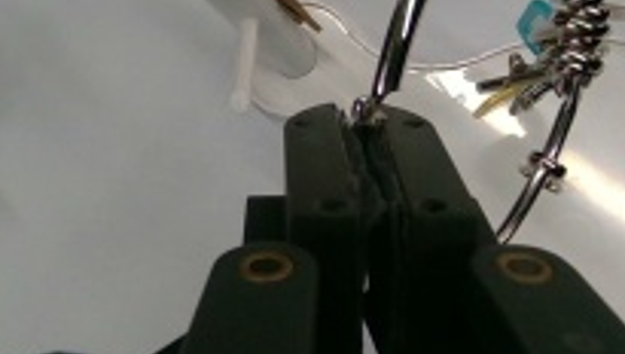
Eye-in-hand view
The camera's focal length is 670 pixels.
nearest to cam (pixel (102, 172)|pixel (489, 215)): pixel (489, 215)
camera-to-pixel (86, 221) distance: 34.7 centimeters
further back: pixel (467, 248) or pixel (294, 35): pixel (294, 35)
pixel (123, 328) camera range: 33.4 centimeters
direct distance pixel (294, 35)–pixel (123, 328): 17.0 centimeters
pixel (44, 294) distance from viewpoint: 34.9 centimeters
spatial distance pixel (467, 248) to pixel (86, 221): 30.1 centimeters
